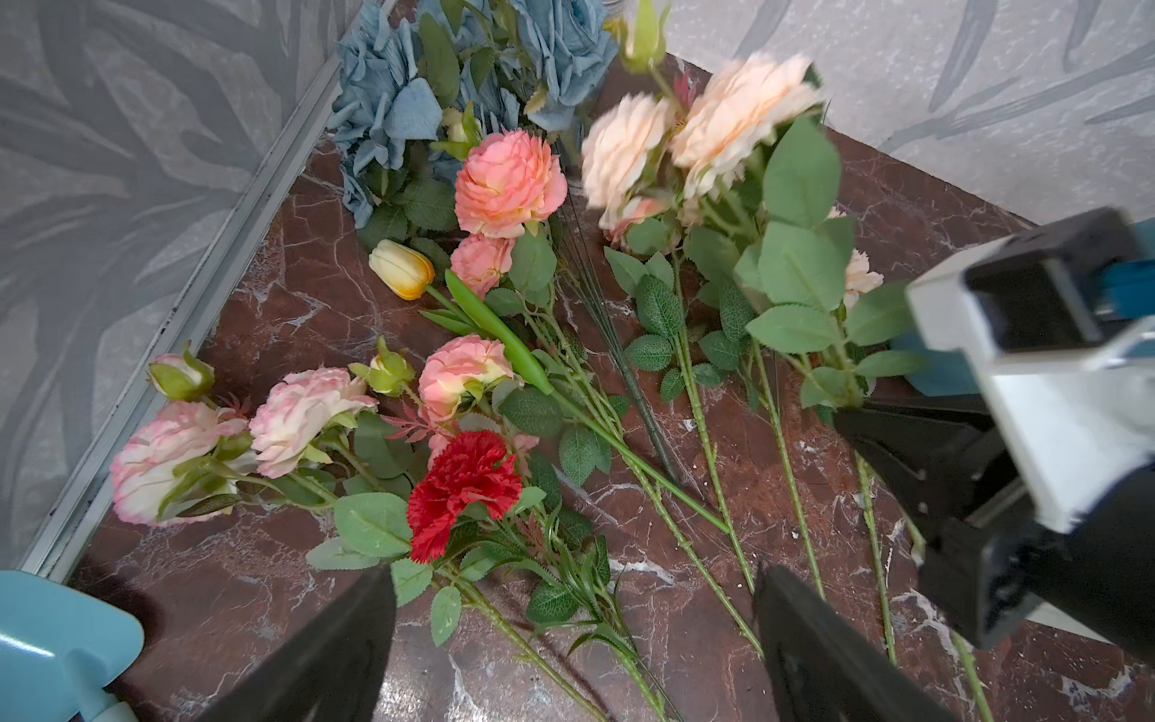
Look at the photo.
In the real world, how wide is the yellow tulip?
0.031 m
Estimate the camera's range to the yellow tulip.
0.286 m
Tell me how far into the scene the red carnation sits, measured from the camera.
0.206 m
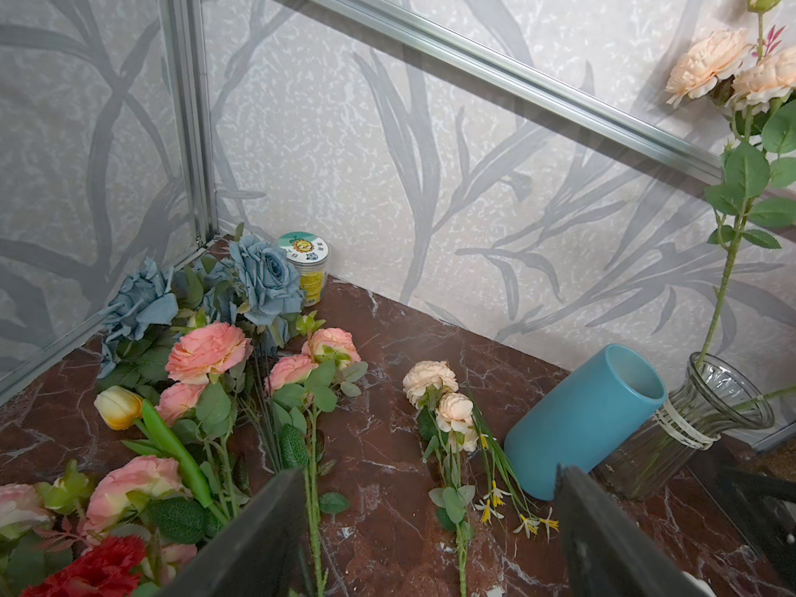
Estimate the camera's range to the yellow tulip.
0.332 m
Tell me how far into the scene the small jar sits, measured from the camera.
0.506 m
